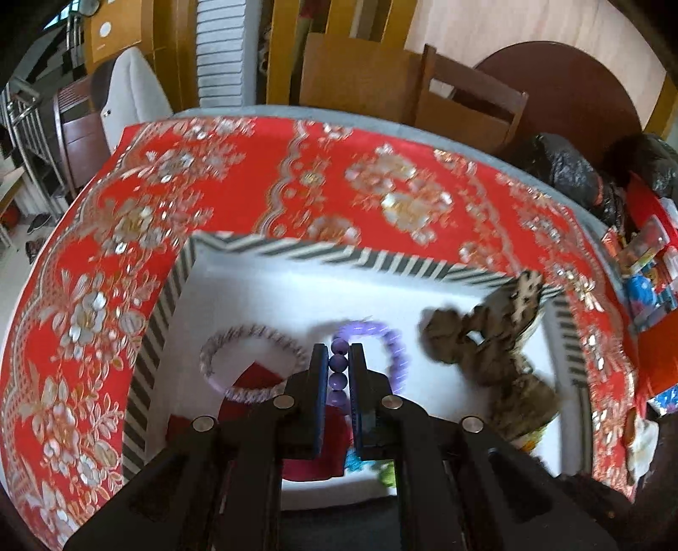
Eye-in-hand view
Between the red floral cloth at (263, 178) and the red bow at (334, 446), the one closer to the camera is the red bow.
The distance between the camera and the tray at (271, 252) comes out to 17.0 cm.
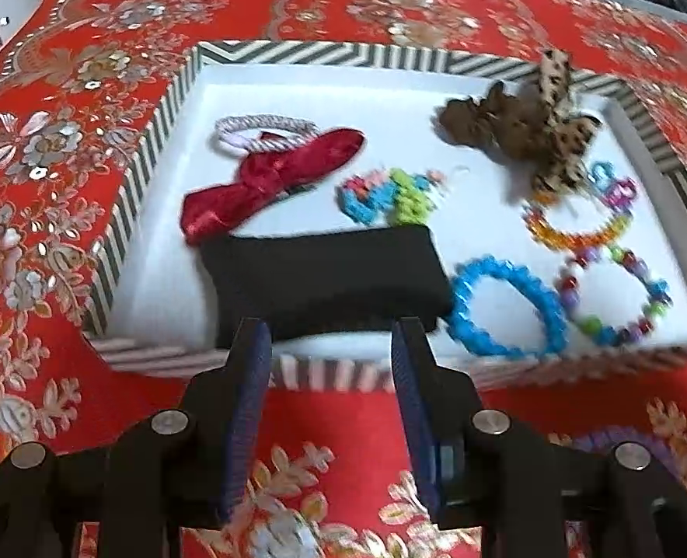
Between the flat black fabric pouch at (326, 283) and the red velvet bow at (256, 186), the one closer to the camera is the flat black fabric pouch.
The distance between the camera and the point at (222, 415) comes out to 8.5 cm.
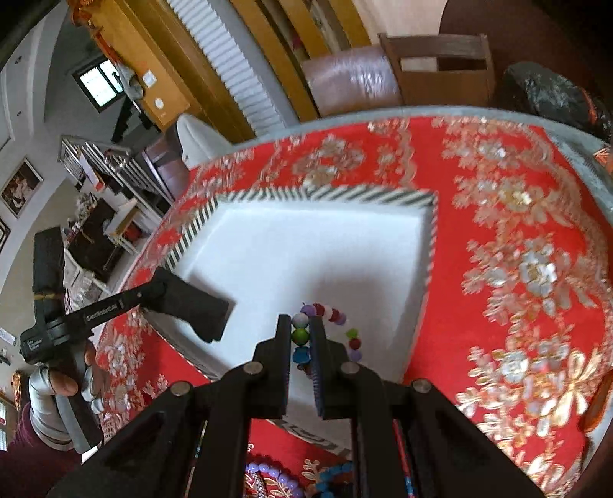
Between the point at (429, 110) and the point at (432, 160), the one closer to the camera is the point at (432, 160).
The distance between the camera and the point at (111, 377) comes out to 28.4 cm.
